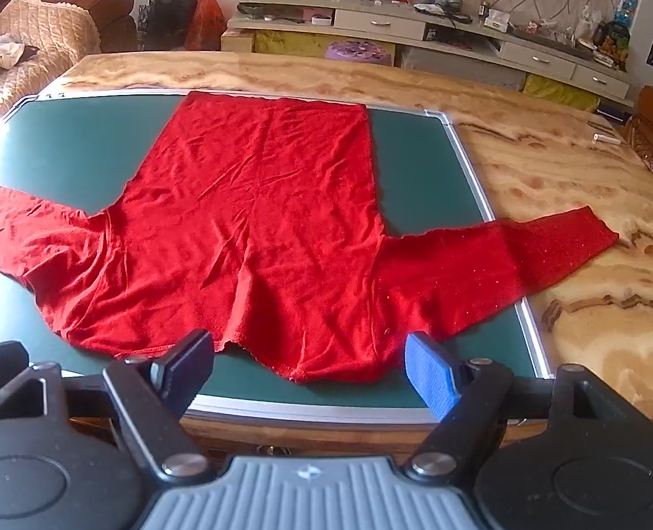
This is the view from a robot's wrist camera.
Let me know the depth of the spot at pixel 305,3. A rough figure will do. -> 72 inches.
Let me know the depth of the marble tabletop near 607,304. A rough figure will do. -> 19 inches.
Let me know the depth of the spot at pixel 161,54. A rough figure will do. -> 35 inches.
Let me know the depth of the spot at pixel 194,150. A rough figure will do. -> 23 inches.
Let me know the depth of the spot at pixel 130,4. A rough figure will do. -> 57 inches.
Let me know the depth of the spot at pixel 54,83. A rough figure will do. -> 30 inches.
